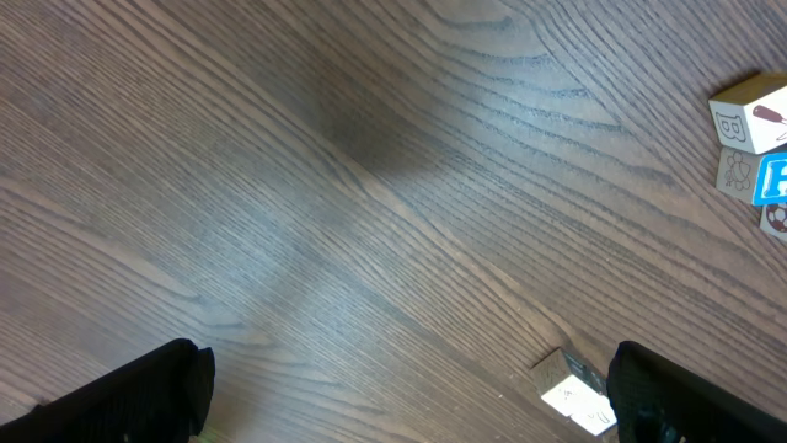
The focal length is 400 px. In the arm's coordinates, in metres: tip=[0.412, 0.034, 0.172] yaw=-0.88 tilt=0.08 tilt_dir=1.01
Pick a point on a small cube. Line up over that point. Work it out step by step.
Small cube: at (750, 106)
Going straight down, the gripper lands at: (401, 172)
Offset right in the picture ≈ 0.181 m
Offset up in the picture ≈ 0.048 m
Picture right, in the arm's axes = (cos(yaw), sin(yaw)) = (cos(-0.88), sin(-0.88)) = (0.637, -0.771)
Picture up, in the arm's axes = (-sin(yaw), cos(yaw)) = (0.771, 0.637)
Move = offset right · picture right + offset up · picture up = 0.181 · (0.637, -0.771) + 0.048 · (0.771, 0.637) = (0.152, -0.109) m
Target = tip + move = (0.412, 0.034) + (0.152, -0.109) = (0.564, -0.075) m
Distance to move = √(0.152² + (-0.109)²) = 0.187 m
Lined up before the move (within 0.02 m)? 0.187 ≥ 0.02, so no
